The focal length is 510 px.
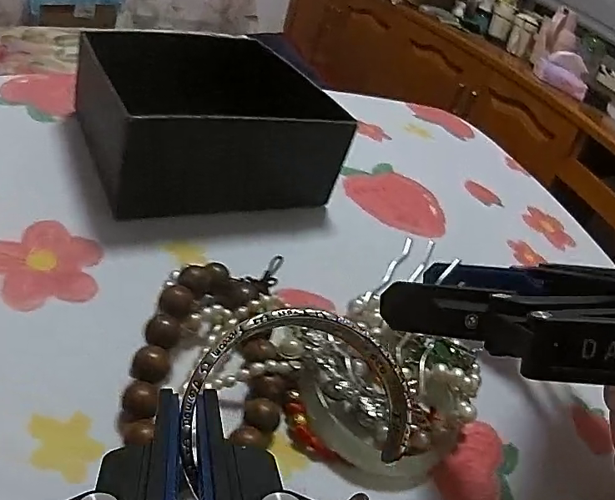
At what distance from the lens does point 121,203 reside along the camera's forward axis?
0.231 m

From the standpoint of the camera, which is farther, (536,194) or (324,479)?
(536,194)

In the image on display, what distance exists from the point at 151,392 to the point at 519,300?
0.427ft

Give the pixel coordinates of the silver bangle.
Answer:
(305, 368)

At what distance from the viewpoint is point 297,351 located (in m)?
0.188

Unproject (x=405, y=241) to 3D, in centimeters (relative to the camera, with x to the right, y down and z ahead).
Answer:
(6.0, -0.5, 30.9)

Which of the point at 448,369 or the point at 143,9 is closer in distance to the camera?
the point at 448,369

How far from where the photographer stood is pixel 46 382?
159mm

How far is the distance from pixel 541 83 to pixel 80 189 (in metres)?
1.474

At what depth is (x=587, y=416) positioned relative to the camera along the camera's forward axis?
24.6 centimetres

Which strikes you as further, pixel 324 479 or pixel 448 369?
pixel 448 369

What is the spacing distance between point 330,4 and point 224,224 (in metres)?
2.071

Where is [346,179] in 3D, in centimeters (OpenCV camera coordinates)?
(2.7, -4.7, 34.3)

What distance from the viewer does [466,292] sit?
182mm

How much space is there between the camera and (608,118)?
4.677 feet

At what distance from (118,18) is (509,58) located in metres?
1.530

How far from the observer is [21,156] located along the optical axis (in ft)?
0.834

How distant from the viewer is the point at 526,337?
15.0cm
